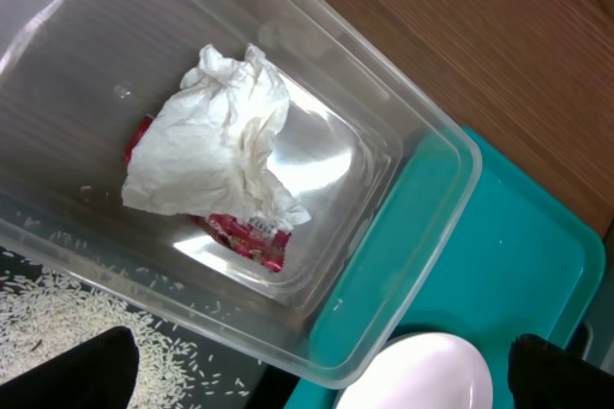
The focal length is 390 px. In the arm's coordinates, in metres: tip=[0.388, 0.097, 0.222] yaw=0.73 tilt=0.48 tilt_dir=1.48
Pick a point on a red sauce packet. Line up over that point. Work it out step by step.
Red sauce packet: at (253, 239)
Going straight down, the gripper lands at: (229, 224)
Offset right in the picture ≈ 0.017 m
Offset up in the picture ≈ -0.011 m
Picture right, in the arm's axes = (cos(yaw), sin(yaw)) = (cos(0.73), sin(0.73)) = (0.745, 0.667)
Picture up, in the arm's axes = (-sin(yaw), cos(yaw)) = (-0.667, 0.745)
Move = offset right × picture right + offset up × picture up = 0.017 × (0.745, 0.667) + (-0.011) × (-0.667, 0.745) = (0.020, 0.003) m
Goal = tip + move = (0.388, 0.097) + (0.020, 0.003) = (0.408, 0.100) m
Length of the move = √(0.020² + 0.003²) = 0.02022 m
Lined up to begin with (within 0.02 m)? 0.02022 ≥ 0.02, so no
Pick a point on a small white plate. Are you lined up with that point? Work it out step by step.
Small white plate: at (423, 385)
Going straight down, the gripper lands at: (229, 224)
Offset right in the picture ≈ 0.197 m
Offset up in the picture ≈ -0.185 m
Picture right, in the arm's axes = (cos(yaw), sin(yaw)) = (cos(0.73), sin(0.73)) = (0.745, 0.667)
Picture up, in the arm's axes = (-sin(yaw), cos(yaw)) = (-0.667, 0.745)
Move = offset right × picture right + offset up × picture up = 0.197 × (0.745, 0.667) + (-0.185) × (-0.667, 0.745) = (0.270, -0.006) m
Goal = tip + move = (0.388, 0.097) + (0.270, -0.006) = (0.658, 0.091) m
Length of the move = √(0.270² + (-0.006)²) = 0.270 m
Lined up (within 0.02 m)? 0.270 ≥ 0.02, so no
